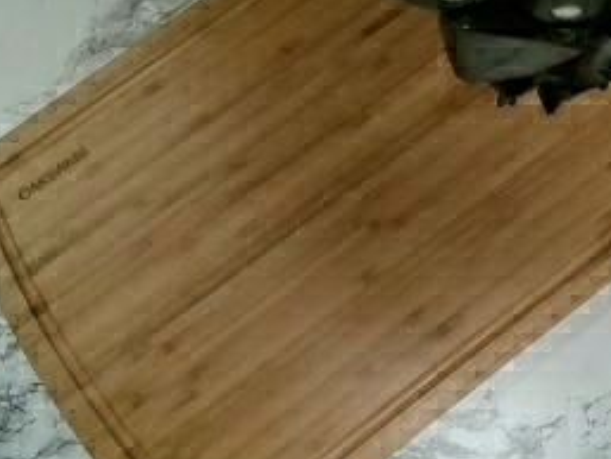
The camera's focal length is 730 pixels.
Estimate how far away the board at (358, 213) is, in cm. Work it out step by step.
Actual span ≈ 29.4 cm
Endpoints: (199, 1), (483, 379)
Apparent span = √((483 − 199)² + (379 − 1)²) = 473 px
Depth = focal length × actual span ÷ apparent span = 730 × 29.4 ÷ 473 = 45.4 cm
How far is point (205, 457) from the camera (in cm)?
41.4
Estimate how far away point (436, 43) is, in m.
0.456
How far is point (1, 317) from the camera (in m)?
0.438
